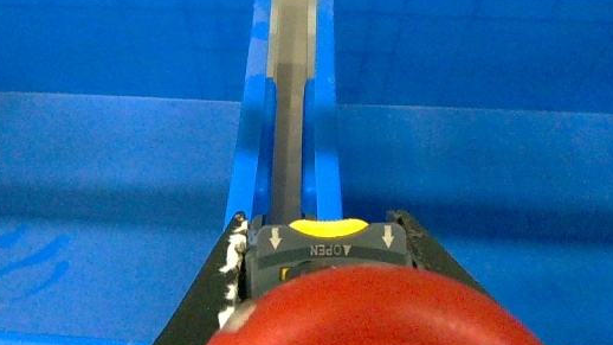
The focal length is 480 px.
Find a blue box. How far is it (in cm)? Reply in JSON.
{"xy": [82, 121], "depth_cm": 52.6}
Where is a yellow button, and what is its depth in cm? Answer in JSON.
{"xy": [323, 229], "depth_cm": 9.2}
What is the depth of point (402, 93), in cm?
52.0
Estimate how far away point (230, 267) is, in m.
0.08
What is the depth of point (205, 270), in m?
0.08
